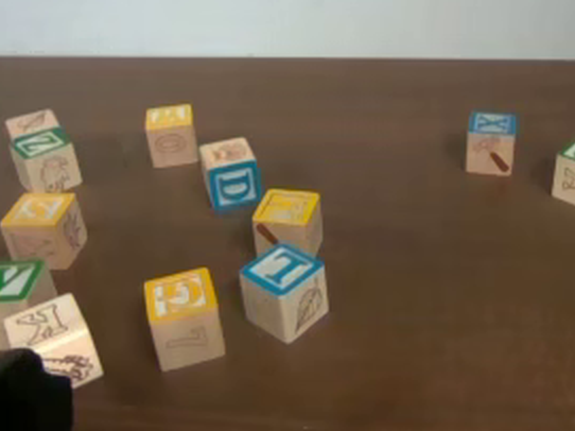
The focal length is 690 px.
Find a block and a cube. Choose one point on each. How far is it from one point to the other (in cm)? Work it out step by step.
Block: pixel (287, 302), depth ≈ 32.1 cm
Cube: pixel (183, 302), depth ≈ 31.4 cm
Gap across the image ≈ 4.7 cm
Depth gap = 32.1 - 31.4 = 0.7 cm
Total distance = √(gap across the image² + depth gap²) = √(4.7² + 0.7²) = 4.8 cm
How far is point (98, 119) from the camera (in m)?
0.544
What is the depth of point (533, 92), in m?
0.577
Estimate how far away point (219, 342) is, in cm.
32.1
